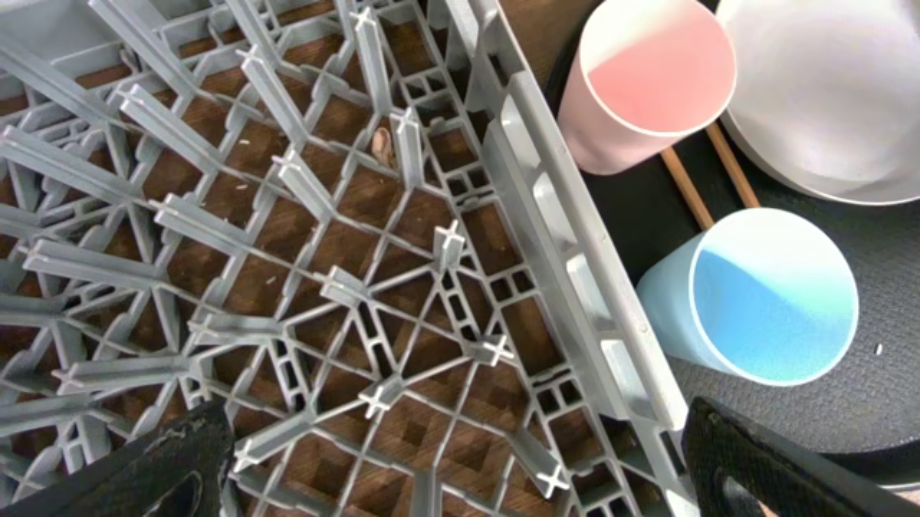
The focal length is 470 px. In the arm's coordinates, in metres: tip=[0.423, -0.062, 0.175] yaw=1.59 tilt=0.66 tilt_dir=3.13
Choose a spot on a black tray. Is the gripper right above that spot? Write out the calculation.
Black tray: pixel (848, 415)
Spot straight below the gripper: (451, 380)
Gap right in the picture ≈ 0.239 m
Gap up in the picture ≈ -0.021 m
Picture right, in the arm's axes = (cos(yaw), sin(yaw)) = (cos(1.59), sin(1.59)) = (-0.019, 1.000)
Picture up, in the arm's axes = (-sin(yaw), cos(yaw)) = (-1.000, -0.019)
Move = gap right × picture right + gap up × picture up = 0.239 × (-0.019, 1.000) + (-0.021) × (-1.000, -0.019) = (0.016, 0.239) m
New position = tip + move = (0.423, -0.062) + (0.016, 0.239) = (0.439, 0.177) m
Distance to move = √(0.016² + 0.239²) = 0.240 m
Lined up (within 0.02 m)? 0.240 ≥ 0.02, so no
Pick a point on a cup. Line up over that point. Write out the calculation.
Cup: pixel (650, 86)
Spot straight below the gripper: (451, 380)
Gap right in the picture ≈ 0.111 m
Gap up in the picture ≈ 0.164 m
Picture right, in the arm's axes = (cos(yaw), sin(yaw)) = (cos(1.59), sin(1.59)) = (-0.019, 1.000)
Picture up, in the arm's axes = (-sin(yaw), cos(yaw)) = (-1.000, -0.019)
Move = gap right × picture right + gap up × picture up = 0.111 × (-0.019, 1.000) + 0.164 × (-1.000, -0.019) = (-0.166, 0.108) m
New position = tip + move = (0.423, -0.062) + (-0.166, 0.108) = (0.257, 0.046) m
Distance to move = √((-0.166)² + 0.108²) = 0.198 m
Lined up before the move (within 0.02 m)? 0.198 ≥ 0.02, so no
